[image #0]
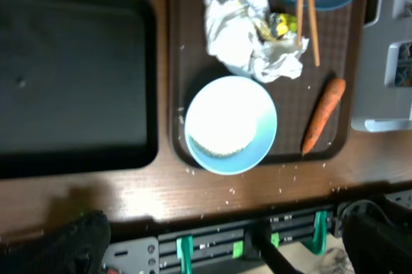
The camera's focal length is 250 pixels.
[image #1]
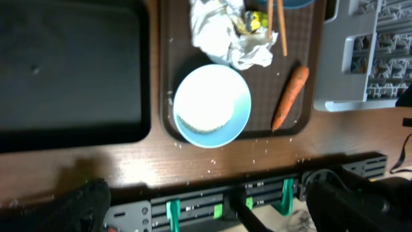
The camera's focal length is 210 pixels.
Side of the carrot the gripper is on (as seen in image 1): left
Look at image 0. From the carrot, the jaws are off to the left as seen in the photo.
